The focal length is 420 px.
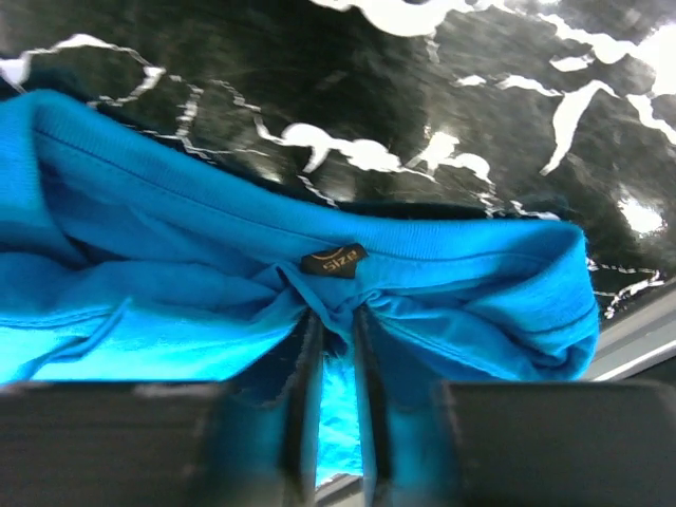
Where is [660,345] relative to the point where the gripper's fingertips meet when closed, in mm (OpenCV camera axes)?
(140, 19, 29)

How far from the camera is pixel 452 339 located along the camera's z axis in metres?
0.13

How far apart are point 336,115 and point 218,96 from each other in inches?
1.03

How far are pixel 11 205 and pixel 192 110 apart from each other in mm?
52

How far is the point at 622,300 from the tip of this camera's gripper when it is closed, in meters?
0.11

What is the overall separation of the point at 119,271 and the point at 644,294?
17.5cm

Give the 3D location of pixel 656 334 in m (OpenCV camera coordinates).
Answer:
(0.131, 0.032, 0.171)

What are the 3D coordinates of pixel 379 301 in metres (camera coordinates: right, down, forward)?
(0.012, 0.013, 0.128)

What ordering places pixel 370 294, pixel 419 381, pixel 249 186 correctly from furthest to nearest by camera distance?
pixel 370 294, pixel 249 186, pixel 419 381

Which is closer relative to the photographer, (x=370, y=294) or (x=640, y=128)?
(x=640, y=128)

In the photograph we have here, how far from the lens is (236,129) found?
0.10m

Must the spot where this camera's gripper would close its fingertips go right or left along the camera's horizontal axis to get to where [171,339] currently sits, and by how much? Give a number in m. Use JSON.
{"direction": "left", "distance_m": 0.047}

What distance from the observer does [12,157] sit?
0.09 m

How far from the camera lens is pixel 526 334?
134 mm

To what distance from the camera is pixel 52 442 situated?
0.103ft

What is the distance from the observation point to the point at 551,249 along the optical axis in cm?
12.1

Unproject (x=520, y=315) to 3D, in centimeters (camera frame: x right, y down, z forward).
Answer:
(5.6, 1.8, 12.9)

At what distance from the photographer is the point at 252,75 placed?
8.6 cm

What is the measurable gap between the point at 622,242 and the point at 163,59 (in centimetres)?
13.6

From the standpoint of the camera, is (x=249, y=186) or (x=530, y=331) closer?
(x=249, y=186)

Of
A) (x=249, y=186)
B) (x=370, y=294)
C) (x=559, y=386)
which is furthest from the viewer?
(x=370, y=294)

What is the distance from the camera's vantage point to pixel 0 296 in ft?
0.34

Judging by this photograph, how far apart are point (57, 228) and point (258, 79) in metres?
0.07

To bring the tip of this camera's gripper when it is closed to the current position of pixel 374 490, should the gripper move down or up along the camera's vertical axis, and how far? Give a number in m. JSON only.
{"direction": "down", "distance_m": 0.021}

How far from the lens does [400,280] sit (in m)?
0.12

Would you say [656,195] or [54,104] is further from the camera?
[656,195]

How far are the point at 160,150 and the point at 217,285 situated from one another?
40mm
